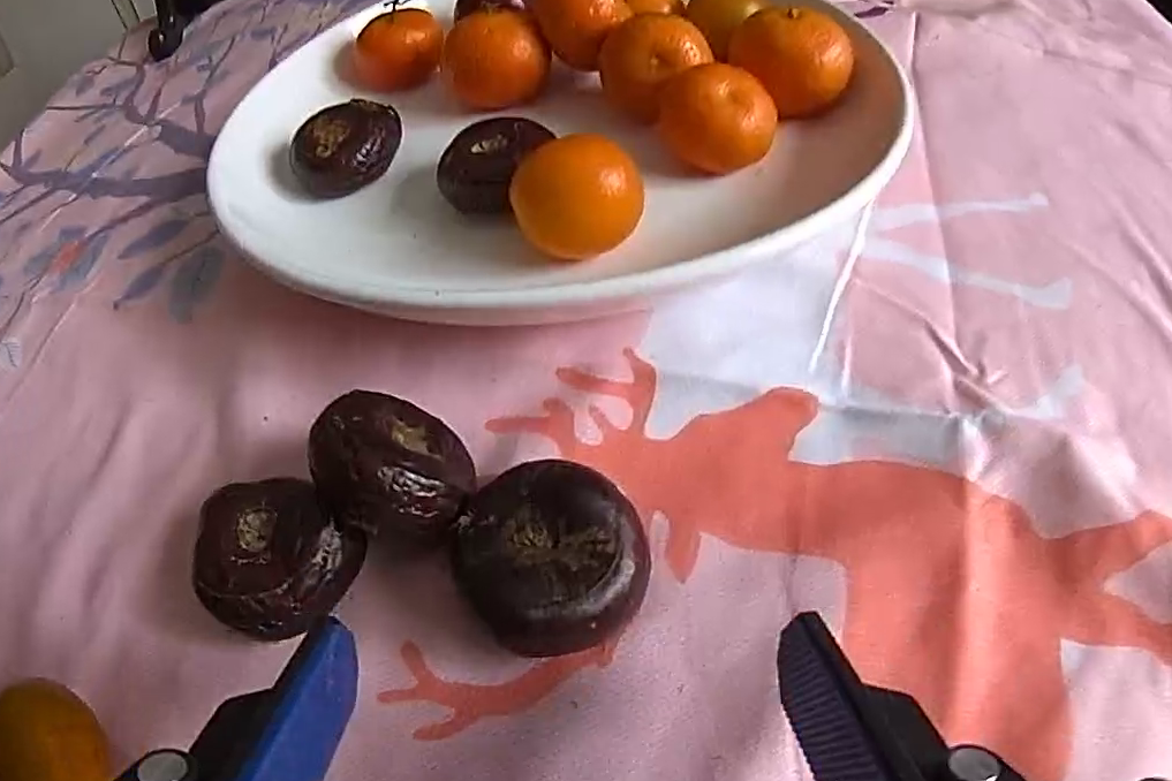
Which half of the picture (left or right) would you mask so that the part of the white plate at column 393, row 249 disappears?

left

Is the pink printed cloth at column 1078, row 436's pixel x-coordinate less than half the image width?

no

